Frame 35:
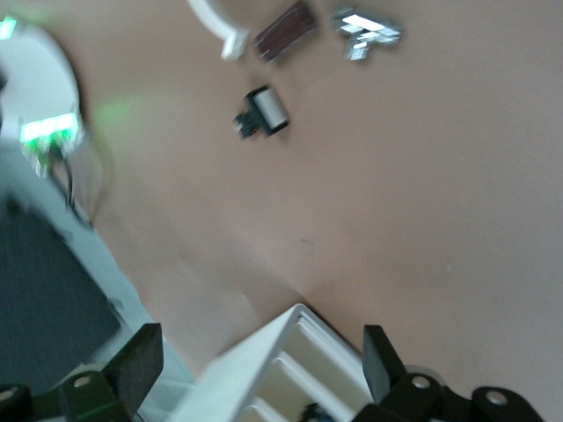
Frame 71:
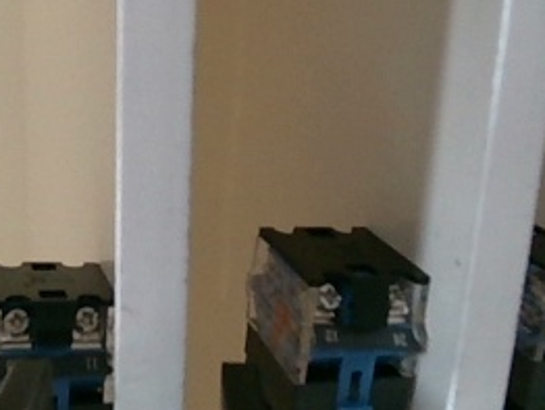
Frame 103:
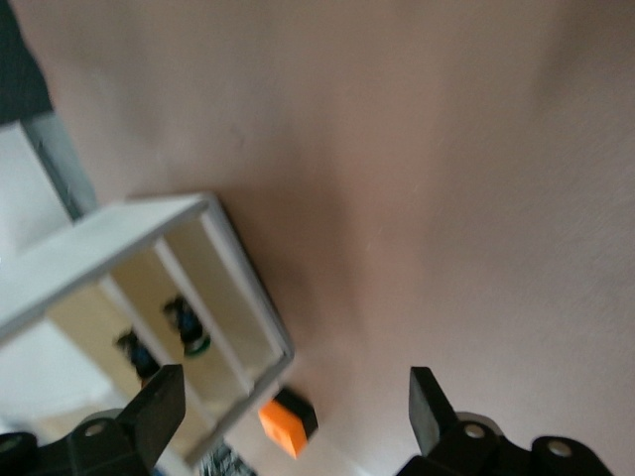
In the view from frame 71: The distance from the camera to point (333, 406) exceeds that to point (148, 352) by 5.3cm.
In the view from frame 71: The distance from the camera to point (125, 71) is 11.6cm.
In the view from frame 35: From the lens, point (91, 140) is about 58.3cm away.
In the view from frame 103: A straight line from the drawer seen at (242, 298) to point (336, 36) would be 37.1cm long.
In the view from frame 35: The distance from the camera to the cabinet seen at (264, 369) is 42.0cm.
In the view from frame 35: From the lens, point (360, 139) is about 35.7cm away.
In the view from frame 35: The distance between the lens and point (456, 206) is 34.3cm.
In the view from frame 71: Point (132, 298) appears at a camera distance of 13.0cm.
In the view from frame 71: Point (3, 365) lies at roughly 17.0cm from the camera.
